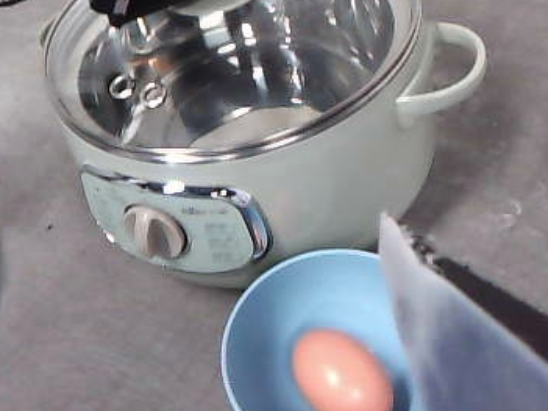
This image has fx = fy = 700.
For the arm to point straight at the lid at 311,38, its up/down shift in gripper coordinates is 64 millimetres down.
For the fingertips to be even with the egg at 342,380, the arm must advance 167 millimetres.
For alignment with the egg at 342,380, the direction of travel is right.
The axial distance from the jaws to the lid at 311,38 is 386 millimetres.
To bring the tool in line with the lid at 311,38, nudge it right.
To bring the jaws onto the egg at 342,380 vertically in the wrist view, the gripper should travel 182 millimetres down.
